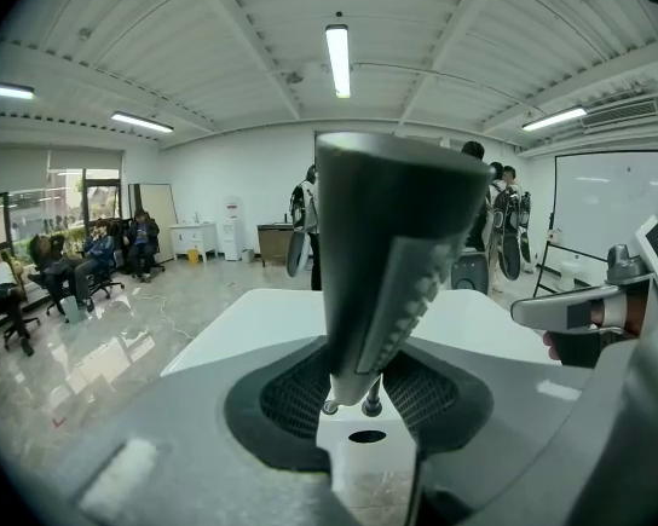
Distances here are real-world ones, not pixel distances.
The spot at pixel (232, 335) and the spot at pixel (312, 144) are 3.4 meters apart.
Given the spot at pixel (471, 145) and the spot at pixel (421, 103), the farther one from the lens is the spot at pixel (421, 103).
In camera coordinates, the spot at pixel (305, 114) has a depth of 2.7 meters.
